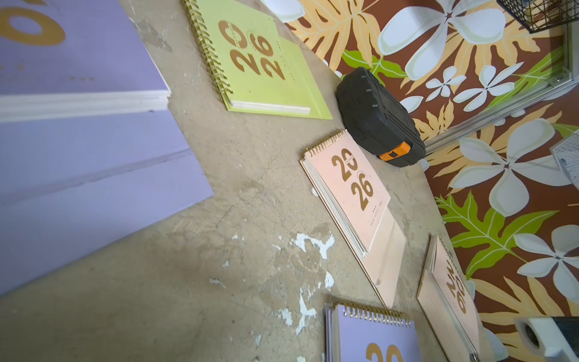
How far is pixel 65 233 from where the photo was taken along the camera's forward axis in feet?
0.321

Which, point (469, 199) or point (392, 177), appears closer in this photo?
point (392, 177)

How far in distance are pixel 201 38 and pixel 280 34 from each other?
0.201m

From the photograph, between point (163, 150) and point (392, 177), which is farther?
point (392, 177)

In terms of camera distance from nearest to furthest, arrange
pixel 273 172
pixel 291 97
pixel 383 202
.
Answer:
pixel 273 172, pixel 291 97, pixel 383 202

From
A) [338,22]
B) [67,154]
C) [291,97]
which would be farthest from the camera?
[338,22]

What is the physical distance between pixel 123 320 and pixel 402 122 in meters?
0.488

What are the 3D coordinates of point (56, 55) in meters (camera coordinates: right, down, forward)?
(-0.133, -0.067, 0.115)

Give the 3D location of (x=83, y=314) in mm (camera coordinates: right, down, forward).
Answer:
(-98, 60, 96)

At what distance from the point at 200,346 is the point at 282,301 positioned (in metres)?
0.066

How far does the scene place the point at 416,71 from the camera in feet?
1.702

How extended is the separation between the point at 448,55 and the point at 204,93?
1.917 feet

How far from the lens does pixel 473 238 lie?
578mm

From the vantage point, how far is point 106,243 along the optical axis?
10.7 centimetres

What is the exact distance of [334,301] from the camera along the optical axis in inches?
7.99

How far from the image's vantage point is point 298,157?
0.255 m

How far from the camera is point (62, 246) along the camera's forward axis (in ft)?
0.315

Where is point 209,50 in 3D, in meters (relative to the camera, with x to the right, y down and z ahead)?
(-0.081, -0.123, 0.204)

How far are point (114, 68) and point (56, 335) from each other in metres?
0.143

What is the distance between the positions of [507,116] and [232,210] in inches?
33.54

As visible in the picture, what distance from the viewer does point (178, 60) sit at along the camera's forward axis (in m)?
0.191

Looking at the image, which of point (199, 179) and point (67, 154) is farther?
point (199, 179)

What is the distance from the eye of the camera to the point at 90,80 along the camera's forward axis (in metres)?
0.123
